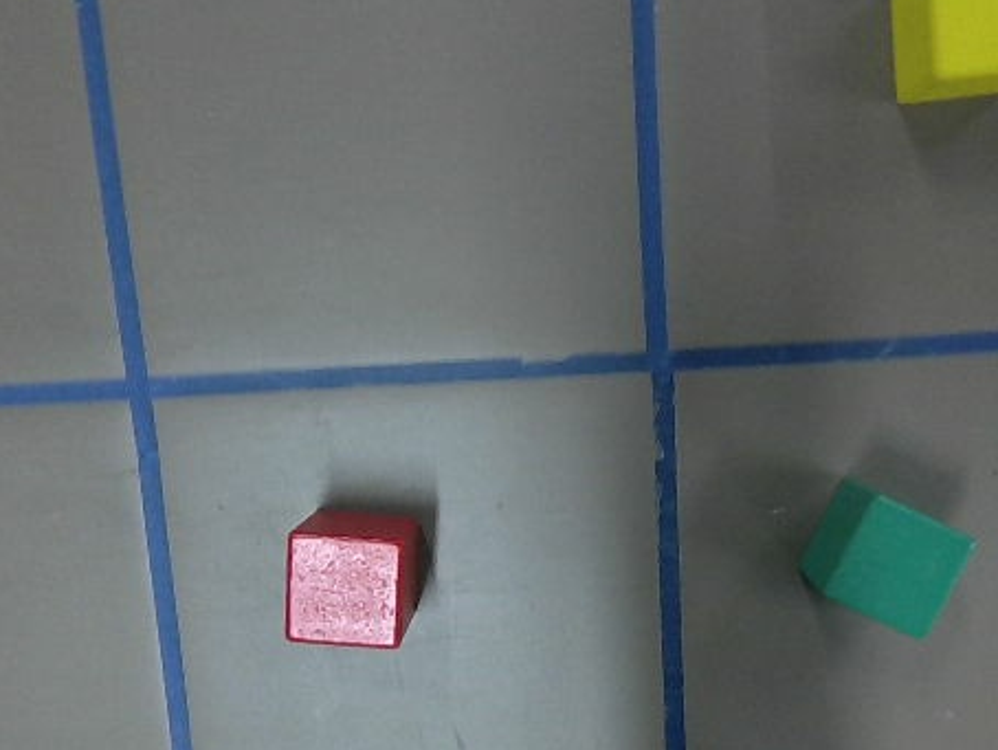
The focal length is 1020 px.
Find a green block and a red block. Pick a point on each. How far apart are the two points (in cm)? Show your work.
Green block: pixel (884, 559), depth ≈ 43.7 cm
Red block: pixel (357, 564), depth ≈ 44.0 cm
Gap in the image plane ≈ 22.7 cm
Depth gap = 44.0 - 43.7 = 0.3 cm
Straight-line distance = sqrt(gap in the image plane^2 + depth gap^2) = sqrt(22.7^2 + 0.3^2) = 22.7 cm
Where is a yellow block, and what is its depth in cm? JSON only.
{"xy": [972, 25], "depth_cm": 40.0}
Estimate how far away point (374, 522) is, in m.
0.469
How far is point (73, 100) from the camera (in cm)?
45.2
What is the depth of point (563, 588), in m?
0.493
